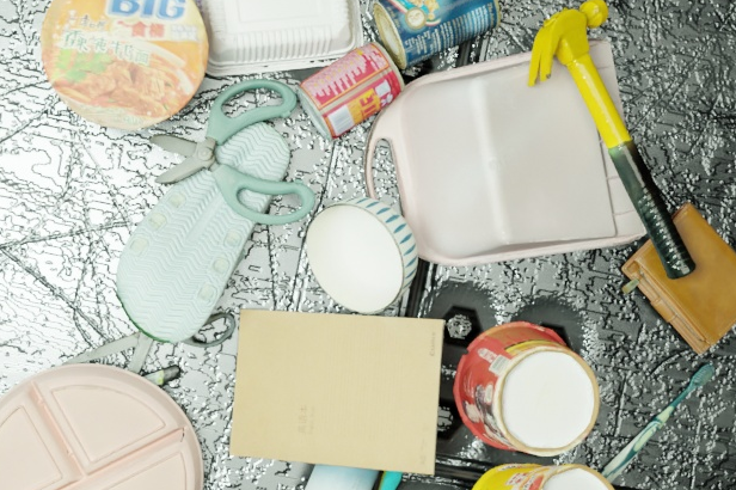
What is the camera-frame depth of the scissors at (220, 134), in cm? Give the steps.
Edge pixels: (162, 183), (302, 183)
Actual size across the line of sight ≈ 13.7 cm
Size in the image = 302 - 162 = 140 px
Focal length ≈ 1100 px
Depth = focal length * actual size / size in the image = 1100 * 13.7 / 140 = 107.6 cm
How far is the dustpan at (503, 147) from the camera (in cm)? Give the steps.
Edge pixels: (366, 191), (626, 191)
Actual size across the line of sight ≈ 27.5 cm
Size in the image = 626 - 366 = 260 px
Depth = focal length * actual size / size in the image = 1100 * 27.5 / 260 = 116.3 cm
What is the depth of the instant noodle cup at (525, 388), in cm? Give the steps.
Edge pixels: (453, 390), (599, 390)
Actual size across the line of sight ≈ 14.8 cm
Size in the image = 599 - 453 = 146 px
Depth = focal length * actual size / size in the image = 1100 * 14.8 / 146 = 111.5 cm
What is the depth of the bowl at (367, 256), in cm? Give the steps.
Edge pixels: (362, 198), (362, 314)
Actual size across the line of sight ≈ 11.7 cm
Size in the image = 314 - 198 = 116 px
Depth = focal length * actual size / size in the image = 1100 * 11.7 / 116 = 110.9 cm
